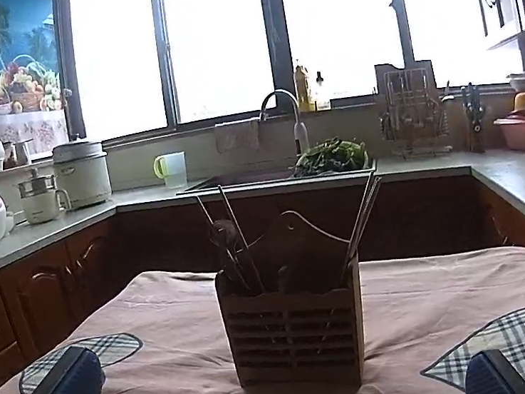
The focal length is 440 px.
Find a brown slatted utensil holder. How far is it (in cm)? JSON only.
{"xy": [281, 337], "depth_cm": 46.0}
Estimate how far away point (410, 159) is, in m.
1.745
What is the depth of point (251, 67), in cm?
228.7
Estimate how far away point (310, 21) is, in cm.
215.9
